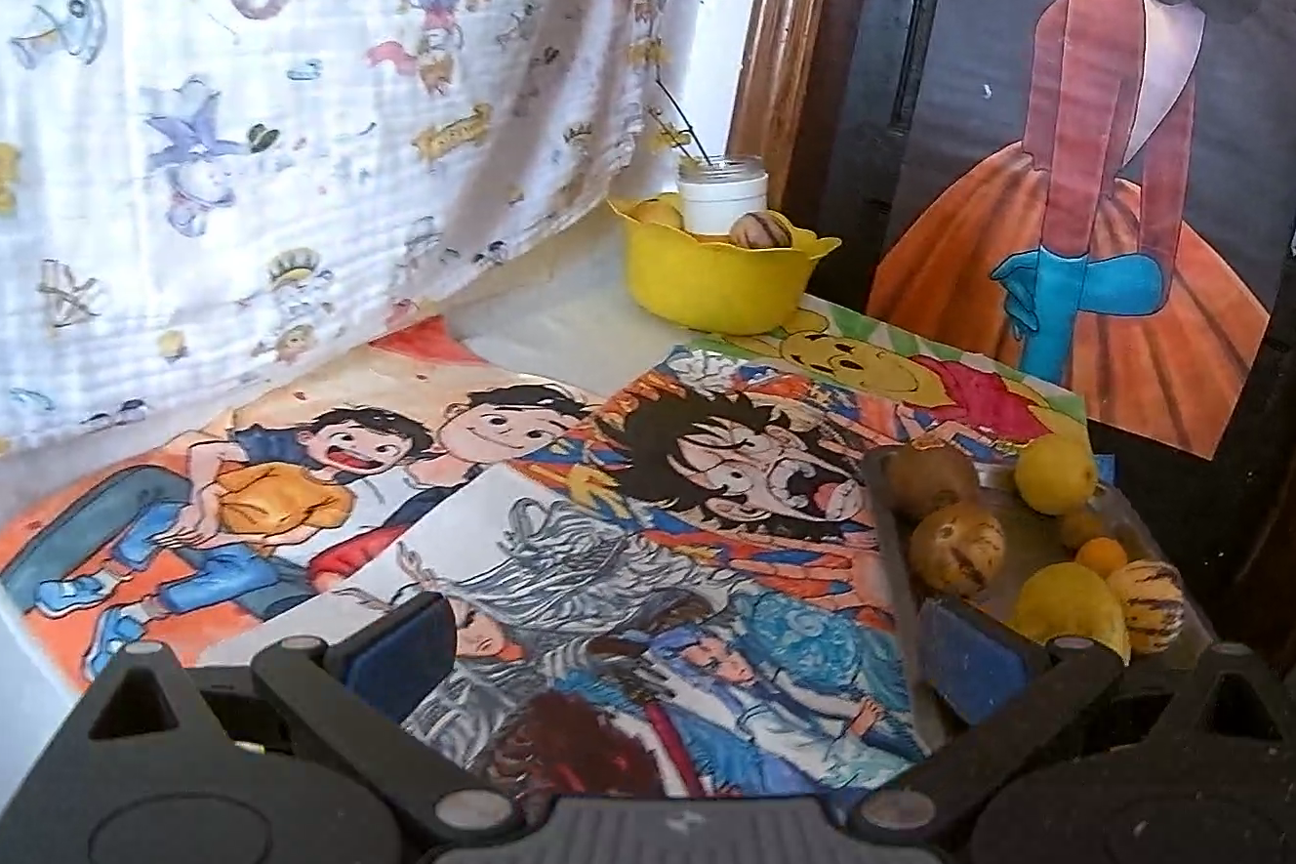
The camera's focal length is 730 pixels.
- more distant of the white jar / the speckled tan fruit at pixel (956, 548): white jar
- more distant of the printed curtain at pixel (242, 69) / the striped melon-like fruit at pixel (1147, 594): striped melon-like fruit
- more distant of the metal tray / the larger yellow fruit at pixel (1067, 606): metal tray
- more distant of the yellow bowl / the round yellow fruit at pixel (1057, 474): yellow bowl
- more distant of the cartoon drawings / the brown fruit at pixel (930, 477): brown fruit
